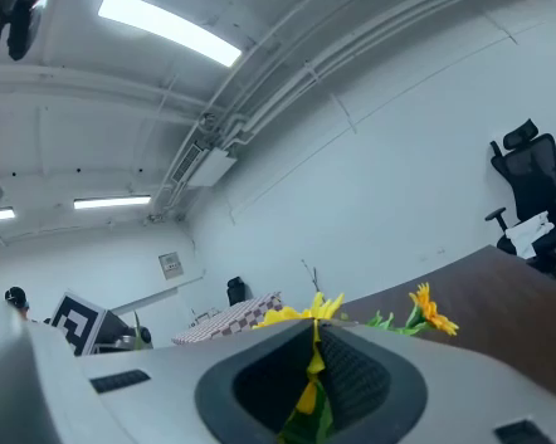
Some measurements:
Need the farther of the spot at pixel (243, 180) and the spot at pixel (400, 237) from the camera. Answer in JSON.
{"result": "spot at pixel (243, 180)"}
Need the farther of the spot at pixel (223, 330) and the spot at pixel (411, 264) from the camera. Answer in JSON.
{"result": "spot at pixel (411, 264)"}
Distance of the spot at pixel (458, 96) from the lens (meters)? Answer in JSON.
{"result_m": 1.15}
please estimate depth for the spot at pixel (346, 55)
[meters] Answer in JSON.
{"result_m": 1.51}
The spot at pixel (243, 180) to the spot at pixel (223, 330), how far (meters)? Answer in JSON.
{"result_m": 2.35}
